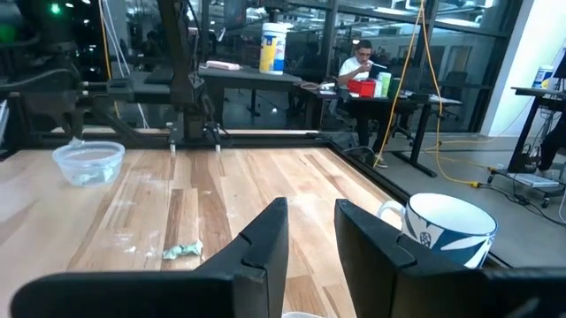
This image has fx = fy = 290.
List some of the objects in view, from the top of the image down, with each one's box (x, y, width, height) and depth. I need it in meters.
1. black office chair: [327, 56, 29, 92]; 2.887 m
2. black office chair: [390, 65, 29, 81]; 3.191 m
3. black desk: [199, 66, 103, 58]; 1.188 m
4. black office chair: [427, 71, 41, 50]; 4.140 m
5. red box: [348, 80, 28, 17]; 2.573 m
6. black desk: [487, 87, 79, 121]; 2.710 m
7. clear plastic bowl: [52, 141, 73, 45]; 0.472 m
8. white and blue mug: [377, 193, 121, 76]; 0.274 m
9. crumpled green wrapper: [163, 240, 40, 20]; 0.364 m

